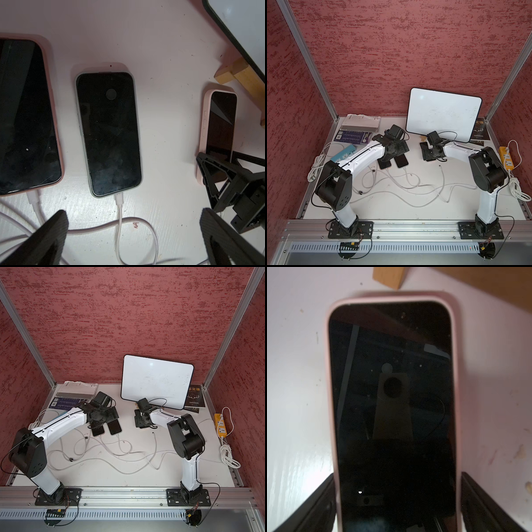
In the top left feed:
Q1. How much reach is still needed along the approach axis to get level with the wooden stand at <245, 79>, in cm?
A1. about 15.4 cm

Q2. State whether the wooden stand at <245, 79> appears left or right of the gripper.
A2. right

